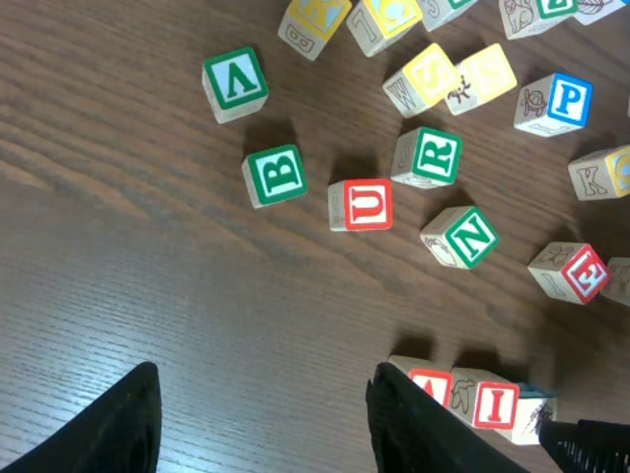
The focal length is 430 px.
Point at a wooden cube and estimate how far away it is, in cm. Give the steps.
Location: (609, 172)
Edge pixels: (602, 151), (617, 197)
Size in pixels = √((617 - 602)² + (197 - 151)²) = 48 px
True size ≈ 3.2 cm
Depth = focal length × true size / size in pixels = 430 × 3.2 / 48 = 28.7 cm
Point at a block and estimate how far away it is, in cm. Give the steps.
Location: (458, 235)
Edge pixels: (435, 258), (485, 217)
Size in pixels = √((485 - 435)² + (258 - 217)²) = 65 px
True size ≈ 4.0 cm
Depth = focal length × true size / size in pixels = 430 × 4.0 / 65 = 26.5 cm
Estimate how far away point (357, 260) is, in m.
0.286
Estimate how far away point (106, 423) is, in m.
0.066
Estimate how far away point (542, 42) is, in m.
0.306
